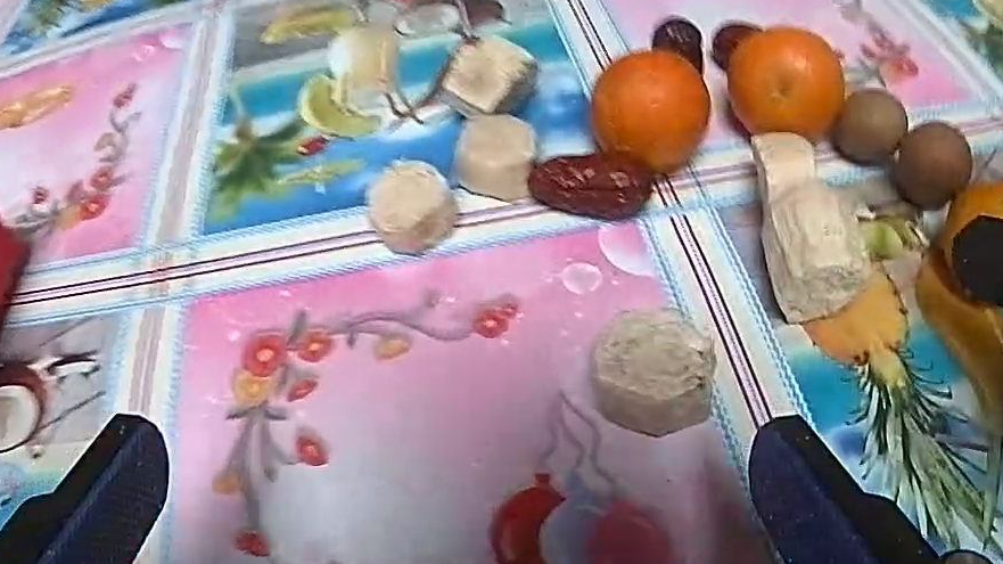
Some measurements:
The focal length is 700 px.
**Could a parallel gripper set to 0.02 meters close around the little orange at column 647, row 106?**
no

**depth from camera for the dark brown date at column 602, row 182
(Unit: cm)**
About 17.5 centimeters.

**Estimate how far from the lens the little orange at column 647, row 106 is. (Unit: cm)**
17.4 centimeters.

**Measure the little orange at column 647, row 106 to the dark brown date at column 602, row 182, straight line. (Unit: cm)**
About 2.3 centimeters apart.

